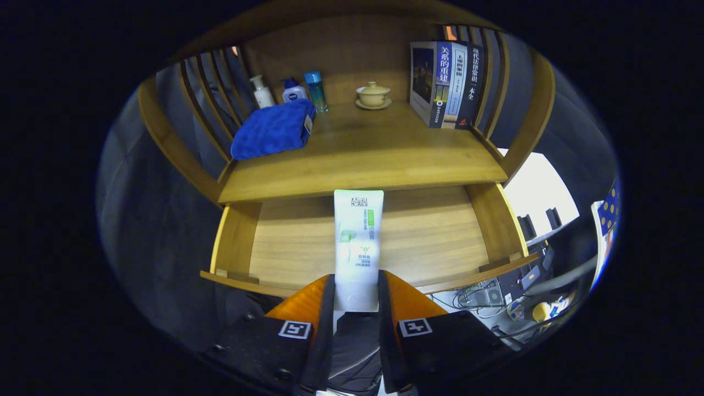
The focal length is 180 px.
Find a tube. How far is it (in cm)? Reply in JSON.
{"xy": [358, 242], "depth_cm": 13.5}
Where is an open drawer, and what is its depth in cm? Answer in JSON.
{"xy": [440, 236], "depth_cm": 34.3}
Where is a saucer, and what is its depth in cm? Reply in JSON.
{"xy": [374, 106], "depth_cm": 39.6}
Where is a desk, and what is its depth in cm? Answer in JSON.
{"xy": [385, 159], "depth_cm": 29.9}
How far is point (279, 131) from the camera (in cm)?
30.1
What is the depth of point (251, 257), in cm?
33.9
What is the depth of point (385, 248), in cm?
33.9
